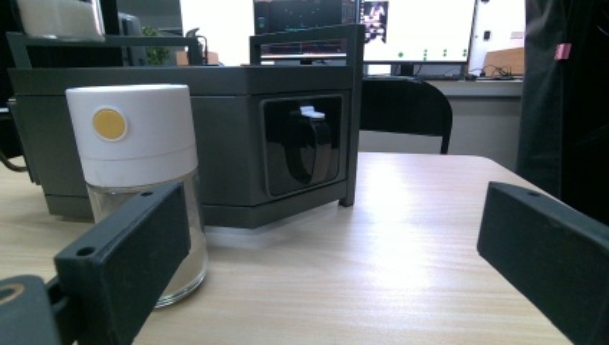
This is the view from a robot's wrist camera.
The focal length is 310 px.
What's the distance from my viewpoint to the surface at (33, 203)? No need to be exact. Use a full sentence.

Along the camera's viewing axis, the surface at (33, 203) is 310 mm out.

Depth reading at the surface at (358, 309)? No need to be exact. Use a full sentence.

Seen from the camera, the surface at (358, 309) lies at a depth of 159 mm.

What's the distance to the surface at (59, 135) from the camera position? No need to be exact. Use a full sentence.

The camera is separated from the surface at (59, 135) by 232 mm.

